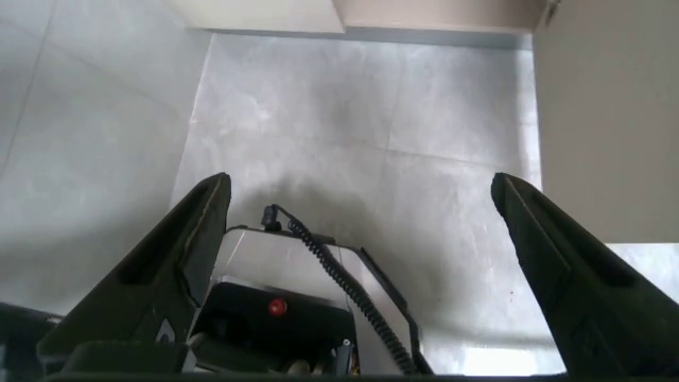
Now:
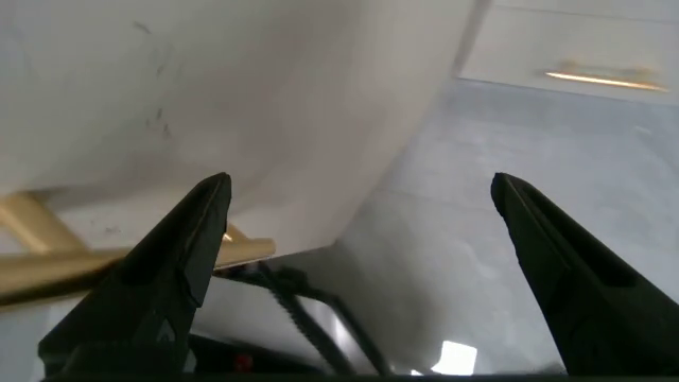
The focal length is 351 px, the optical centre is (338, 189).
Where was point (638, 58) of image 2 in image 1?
out of view
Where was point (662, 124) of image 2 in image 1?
out of view
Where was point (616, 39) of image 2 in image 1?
out of view
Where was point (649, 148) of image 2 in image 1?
out of view
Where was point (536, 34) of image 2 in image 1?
out of view
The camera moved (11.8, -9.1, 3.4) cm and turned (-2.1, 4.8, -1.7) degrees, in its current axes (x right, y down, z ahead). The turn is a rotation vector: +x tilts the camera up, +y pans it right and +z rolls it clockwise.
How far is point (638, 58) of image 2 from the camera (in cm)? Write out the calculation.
Match in image 1: out of view, so can't triangulate
Depth: about 48.9 cm
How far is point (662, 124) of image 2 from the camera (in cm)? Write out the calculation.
Match in image 1: out of view, so can't triangulate
Depth: about 67.2 cm
